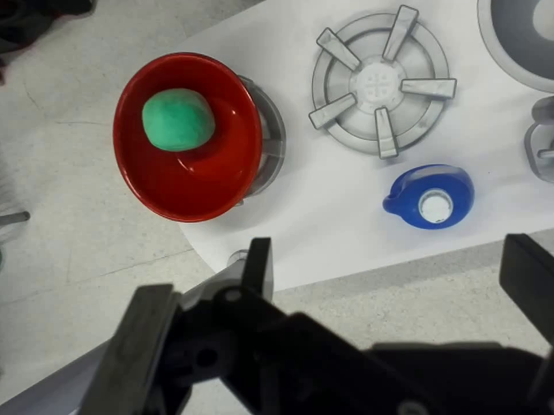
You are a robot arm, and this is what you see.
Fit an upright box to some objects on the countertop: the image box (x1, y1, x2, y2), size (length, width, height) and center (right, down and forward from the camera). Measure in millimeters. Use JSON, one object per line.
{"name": "blue bottle", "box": [383, 164, 474, 229], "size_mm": [66, 42, 127], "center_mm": [125, -14, 341]}
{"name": "gray stove burner", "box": [309, 6, 456, 159], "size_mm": [129, 128, 26], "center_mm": [92, -115, 393]}

